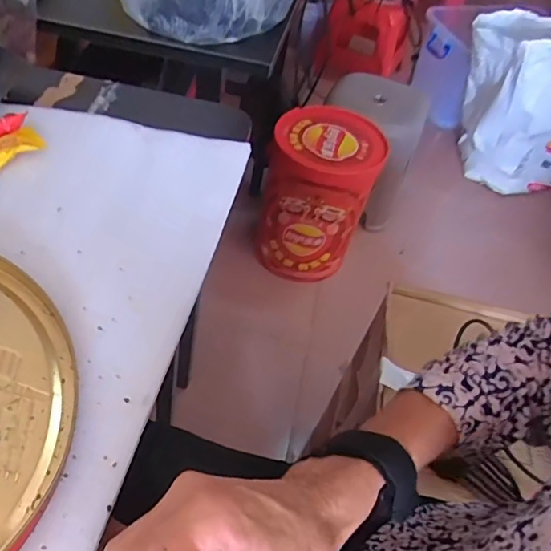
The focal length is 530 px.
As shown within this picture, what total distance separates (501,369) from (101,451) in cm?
25.6

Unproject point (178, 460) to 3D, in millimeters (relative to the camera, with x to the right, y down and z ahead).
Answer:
(-107, 205, 559)

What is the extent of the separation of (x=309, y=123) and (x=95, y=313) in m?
1.157

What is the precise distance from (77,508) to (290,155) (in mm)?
1084

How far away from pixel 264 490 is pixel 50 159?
33.9 centimetres

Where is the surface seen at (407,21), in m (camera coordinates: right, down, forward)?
(0.455, -0.901, 2.188)

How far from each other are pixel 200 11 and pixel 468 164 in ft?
5.146

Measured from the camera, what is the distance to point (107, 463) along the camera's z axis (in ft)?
0.928

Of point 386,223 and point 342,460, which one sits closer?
point 342,460

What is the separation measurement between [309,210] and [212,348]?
0.406m

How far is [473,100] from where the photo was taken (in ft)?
6.823

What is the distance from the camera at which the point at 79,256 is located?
15.35 inches

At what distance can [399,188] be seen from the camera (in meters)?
1.805

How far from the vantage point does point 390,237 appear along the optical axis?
1.820 meters

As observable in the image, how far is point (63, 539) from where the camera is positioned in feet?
0.820

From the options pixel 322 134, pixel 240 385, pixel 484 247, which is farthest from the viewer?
pixel 484 247

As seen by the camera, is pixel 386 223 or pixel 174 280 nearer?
pixel 174 280

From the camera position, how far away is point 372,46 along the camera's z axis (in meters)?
2.604

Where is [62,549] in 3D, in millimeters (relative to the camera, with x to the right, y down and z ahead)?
(-110, 142, 247)

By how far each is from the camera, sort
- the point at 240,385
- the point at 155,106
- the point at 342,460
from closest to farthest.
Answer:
the point at 342,460 < the point at 155,106 < the point at 240,385

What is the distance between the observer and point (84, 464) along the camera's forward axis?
10.97 inches

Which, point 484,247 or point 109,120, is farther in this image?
point 484,247

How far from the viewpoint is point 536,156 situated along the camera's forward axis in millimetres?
1947
